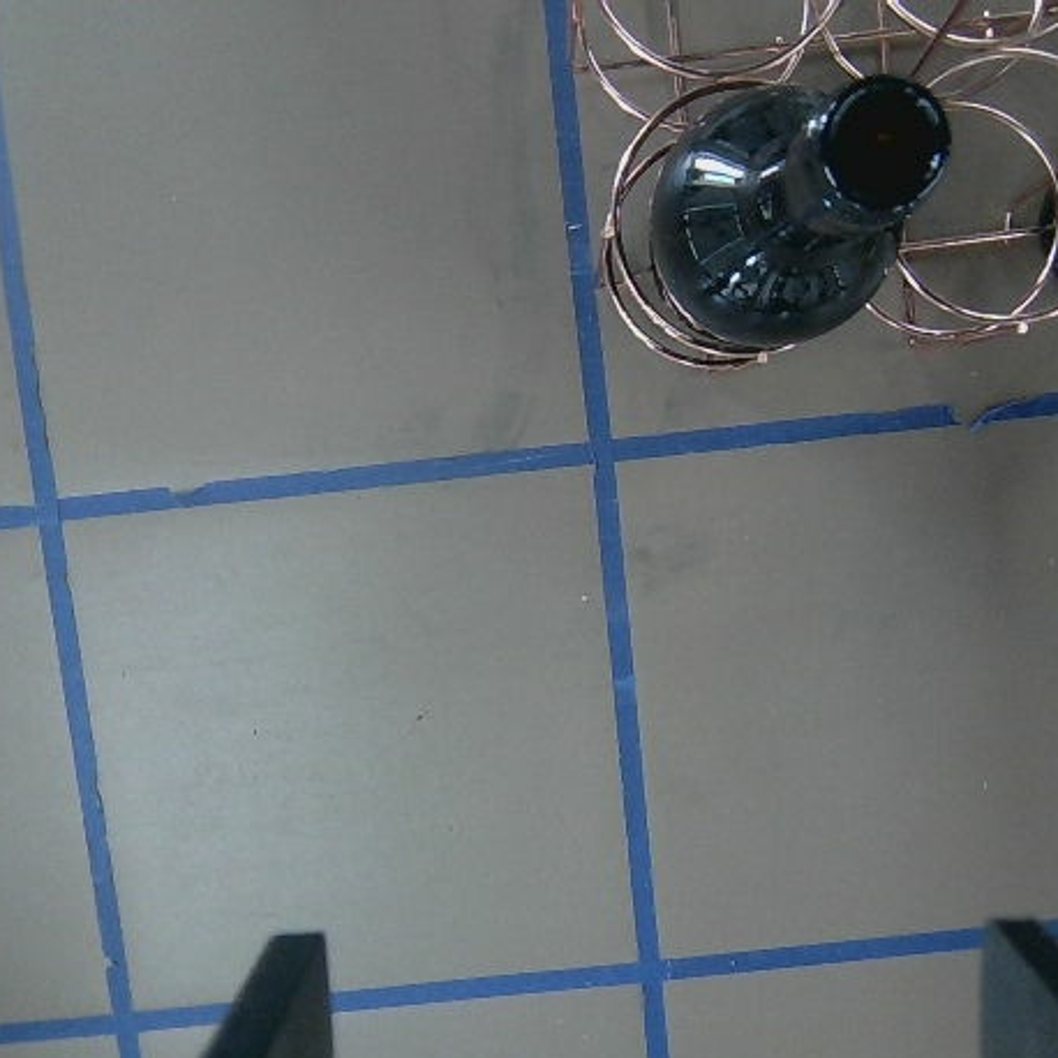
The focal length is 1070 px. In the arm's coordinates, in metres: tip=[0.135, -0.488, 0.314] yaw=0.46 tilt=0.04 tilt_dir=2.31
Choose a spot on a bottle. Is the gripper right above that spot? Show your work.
Bottle: at (798, 264)
Spot straight below the gripper: (607, 648)
Error right in the image ≈ 0.051 m
Error up in the image ≈ 0.131 m
Image right, in the arm's axes = (cos(yaw), sin(yaw)) = (cos(0.46), sin(0.46)) = (0.896, 0.444)
Image up, in the arm's axes = (-sin(yaw), cos(yaw)) = (-0.444, 0.896)
Move = error right · image right + error up · image up = 0.051 · (0.896, 0.444) + 0.131 · (-0.444, 0.896) = (-0.012, 0.140) m
Goal = tip + move = (0.135, -0.488) + (-0.012, 0.140) = (0.123, -0.348) m
Distance to move = √((-0.012)² + 0.140²) = 0.141 m
Lined up (within 0.02 m)? 0.141 ≥ 0.02, so no
